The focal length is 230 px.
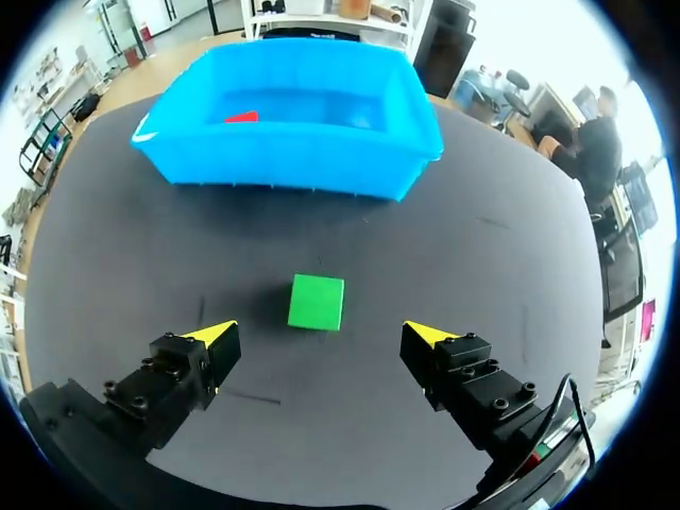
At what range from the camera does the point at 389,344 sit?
0.480ft

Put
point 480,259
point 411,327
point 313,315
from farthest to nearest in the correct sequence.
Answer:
point 480,259, point 313,315, point 411,327

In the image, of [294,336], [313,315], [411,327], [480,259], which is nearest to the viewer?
[411,327]

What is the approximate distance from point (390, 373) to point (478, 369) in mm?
91

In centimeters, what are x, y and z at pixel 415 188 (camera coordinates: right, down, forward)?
(8.0, -5.4, 18.9)

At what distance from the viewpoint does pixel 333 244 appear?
0.17 m

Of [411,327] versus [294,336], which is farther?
[294,336]

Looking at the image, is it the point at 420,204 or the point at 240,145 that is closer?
the point at 240,145

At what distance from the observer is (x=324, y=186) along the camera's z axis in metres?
0.17

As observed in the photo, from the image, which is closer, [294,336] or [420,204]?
[294,336]

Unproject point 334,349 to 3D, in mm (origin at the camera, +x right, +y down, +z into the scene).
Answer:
(4, 70, 144)

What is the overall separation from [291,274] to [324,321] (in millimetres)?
48

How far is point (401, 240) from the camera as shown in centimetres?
17.2

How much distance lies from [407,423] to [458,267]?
5.33 inches

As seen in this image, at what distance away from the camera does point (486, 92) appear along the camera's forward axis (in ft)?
3.71

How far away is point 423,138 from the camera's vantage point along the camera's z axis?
0.427 ft

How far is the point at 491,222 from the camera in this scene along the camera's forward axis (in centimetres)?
18.6

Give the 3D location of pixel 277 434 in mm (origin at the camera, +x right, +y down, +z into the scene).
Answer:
(-37, 136, 119)

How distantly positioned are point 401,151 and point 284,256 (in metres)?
0.11

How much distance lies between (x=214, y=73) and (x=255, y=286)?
0.823 feet

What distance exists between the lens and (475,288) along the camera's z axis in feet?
0.54

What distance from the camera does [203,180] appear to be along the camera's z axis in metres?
0.17

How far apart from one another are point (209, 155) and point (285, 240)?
0.09 metres
